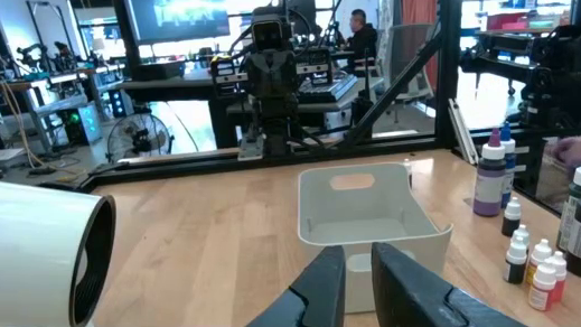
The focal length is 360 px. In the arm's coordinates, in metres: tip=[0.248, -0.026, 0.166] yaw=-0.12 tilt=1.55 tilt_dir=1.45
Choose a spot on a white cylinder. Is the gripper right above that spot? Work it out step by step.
White cylinder: at (30, 226)
Going straight down, the gripper lands: below the picture
Error right in the picture ≈ -0.218 m
Error up in the picture ≈ 0.129 m
Picture right, in the arm's axes = (cos(yaw), sin(yaw)) = (cos(-0.12), sin(-0.12)) = (0.993, -0.120)
Picture up, in the arm's axes = (-sin(yaw), cos(yaw)) = (0.120, 0.993)
Move = error right × picture right + error up × picture up = -0.218 × (0.993, -0.120) + 0.129 × (0.120, 0.993) = (-0.201, 0.154) m
New position = tip + move = (0.248, -0.026) + (-0.201, 0.154) = (0.047, 0.128) m
Distance to move = √((-0.201)² + 0.154²) = 0.253 m
Lined up (within 0.02 m)? 0.253 ≥ 0.02, so no
